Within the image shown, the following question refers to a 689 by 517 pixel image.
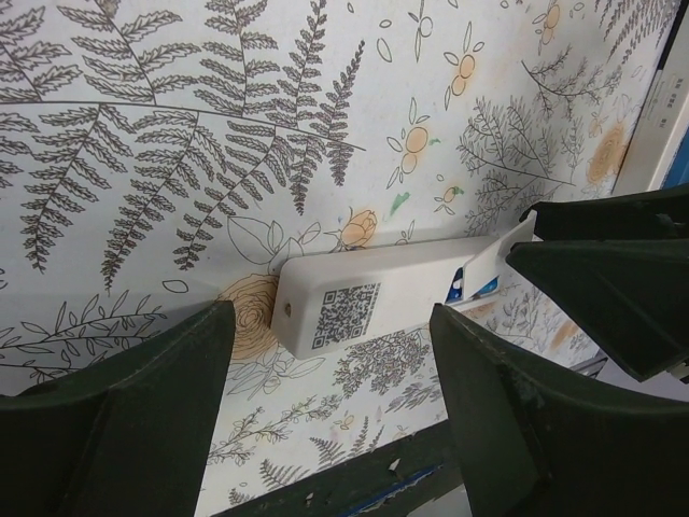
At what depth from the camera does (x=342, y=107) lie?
14.5cm

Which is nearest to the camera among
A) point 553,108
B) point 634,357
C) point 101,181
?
point 101,181

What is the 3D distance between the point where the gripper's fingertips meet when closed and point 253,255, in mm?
34

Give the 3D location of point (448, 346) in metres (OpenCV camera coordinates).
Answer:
(0.033, 0.025, 0.125)

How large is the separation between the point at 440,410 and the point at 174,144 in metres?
0.293

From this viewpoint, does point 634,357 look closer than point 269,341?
No

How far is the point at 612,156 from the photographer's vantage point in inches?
12.44

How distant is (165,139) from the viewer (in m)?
0.113

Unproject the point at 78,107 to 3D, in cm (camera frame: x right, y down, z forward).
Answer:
(-6.0, -3.6, 9.8)

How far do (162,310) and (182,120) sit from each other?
0.199 ft

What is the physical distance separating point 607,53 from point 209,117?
0.243 m

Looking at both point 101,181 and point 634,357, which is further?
point 634,357

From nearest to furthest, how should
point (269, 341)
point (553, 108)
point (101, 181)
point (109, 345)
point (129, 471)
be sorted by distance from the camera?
point (129, 471) < point (101, 181) < point (109, 345) < point (269, 341) < point (553, 108)

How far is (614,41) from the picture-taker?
9.42 inches

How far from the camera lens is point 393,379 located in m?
0.258

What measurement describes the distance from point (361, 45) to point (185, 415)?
0.122 metres

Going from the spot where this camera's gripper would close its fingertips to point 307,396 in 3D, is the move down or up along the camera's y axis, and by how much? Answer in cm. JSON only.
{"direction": "down", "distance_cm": 4.9}

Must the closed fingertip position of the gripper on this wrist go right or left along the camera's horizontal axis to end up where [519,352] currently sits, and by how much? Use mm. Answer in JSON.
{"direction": "right", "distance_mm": 44}

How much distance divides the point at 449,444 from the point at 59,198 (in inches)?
15.03

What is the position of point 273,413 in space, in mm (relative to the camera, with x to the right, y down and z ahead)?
(-29, 71, 199)

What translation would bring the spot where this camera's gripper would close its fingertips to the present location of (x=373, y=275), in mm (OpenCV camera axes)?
(15, -13, 12)

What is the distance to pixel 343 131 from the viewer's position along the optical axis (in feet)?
0.491

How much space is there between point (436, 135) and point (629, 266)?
0.337 feet

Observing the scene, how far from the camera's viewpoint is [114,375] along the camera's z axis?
0.271 ft

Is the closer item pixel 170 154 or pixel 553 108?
pixel 170 154

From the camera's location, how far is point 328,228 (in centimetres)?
16.6

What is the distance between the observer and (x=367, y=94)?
0.148m
